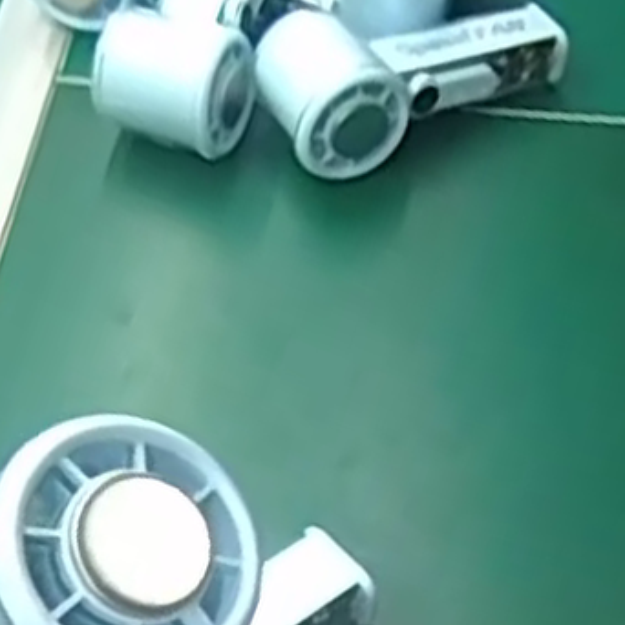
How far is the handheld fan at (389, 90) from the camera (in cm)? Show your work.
Edge pixels: (254, 74), (565, 66)
Physical size ≈ 14.9 cm
Apparent size = √((565 - 254)² + (74 - 66)²) = 311 px
Focal length ≈ 1260 px
Distance = focal length · physical size / apparent size = 1260 · 14.9 / 311 = 60.4 cm
